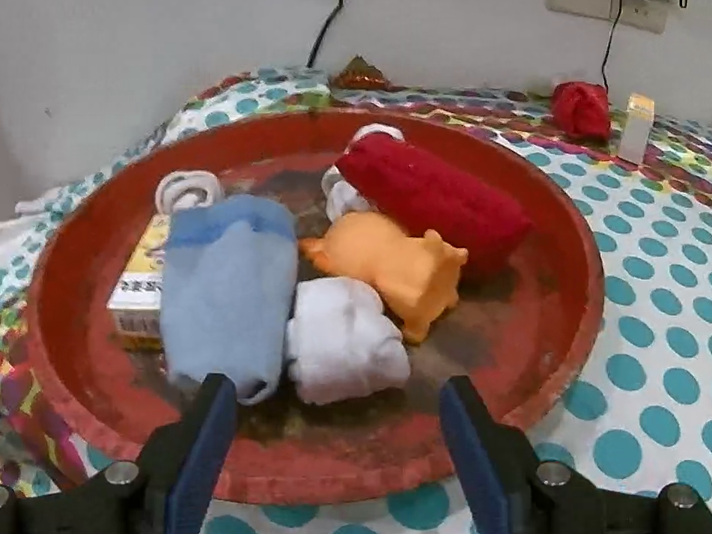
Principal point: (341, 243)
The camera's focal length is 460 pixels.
Q: xyz of the orange toy pig relative to the camera, in centimetres, axes x right, y down, z forward.
A: (3.6, 0.7, 20.6)
